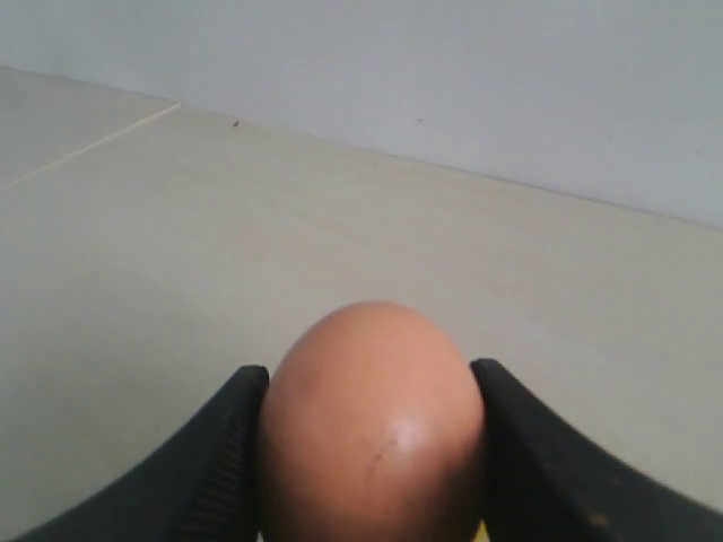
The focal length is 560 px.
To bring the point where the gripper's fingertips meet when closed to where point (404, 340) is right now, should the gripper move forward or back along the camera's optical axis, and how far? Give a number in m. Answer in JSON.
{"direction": "back", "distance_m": 0.021}

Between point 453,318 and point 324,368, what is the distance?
196 millimetres

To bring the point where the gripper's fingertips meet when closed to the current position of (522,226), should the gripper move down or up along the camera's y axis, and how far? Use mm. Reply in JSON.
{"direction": "up", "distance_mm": 47}

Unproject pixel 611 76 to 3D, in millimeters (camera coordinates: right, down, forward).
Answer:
(134, -92, 299)

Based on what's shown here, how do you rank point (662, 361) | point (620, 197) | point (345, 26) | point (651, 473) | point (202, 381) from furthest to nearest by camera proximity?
point (345, 26), point (620, 197), point (202, 381), point (662, 361), point (651, 473)

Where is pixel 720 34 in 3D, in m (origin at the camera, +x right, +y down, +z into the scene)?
(0.165, -0.098, 0.257)

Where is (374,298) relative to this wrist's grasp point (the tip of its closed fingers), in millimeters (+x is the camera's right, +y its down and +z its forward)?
(7, -6, 188)

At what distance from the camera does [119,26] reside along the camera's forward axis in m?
0.630

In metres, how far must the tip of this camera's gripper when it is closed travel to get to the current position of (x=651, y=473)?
0.140

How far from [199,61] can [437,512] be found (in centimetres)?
55.4

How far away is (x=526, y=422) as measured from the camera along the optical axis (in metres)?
0.089

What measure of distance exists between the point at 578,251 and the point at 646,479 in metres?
0.251

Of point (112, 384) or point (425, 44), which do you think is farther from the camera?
point (425, 44)

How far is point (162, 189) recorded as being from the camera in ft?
1.546

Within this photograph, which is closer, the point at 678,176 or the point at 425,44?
the point at 678,176

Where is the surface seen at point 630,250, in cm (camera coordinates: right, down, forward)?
(14.6, 0.1, 30.2)

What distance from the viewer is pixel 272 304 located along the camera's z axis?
321mm

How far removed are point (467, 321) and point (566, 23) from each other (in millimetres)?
168

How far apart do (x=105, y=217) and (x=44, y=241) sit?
4.7 cm

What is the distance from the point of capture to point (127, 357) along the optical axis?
306 mm

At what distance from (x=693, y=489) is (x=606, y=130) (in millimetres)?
195

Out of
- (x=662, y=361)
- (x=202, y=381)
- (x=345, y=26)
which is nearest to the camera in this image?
(x=662, y=361)

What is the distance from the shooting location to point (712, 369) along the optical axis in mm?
232

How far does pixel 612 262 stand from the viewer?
0.296 metres

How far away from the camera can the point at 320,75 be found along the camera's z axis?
0.452 m

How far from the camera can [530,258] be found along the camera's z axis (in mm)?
312

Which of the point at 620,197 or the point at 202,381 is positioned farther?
the point at 620,197
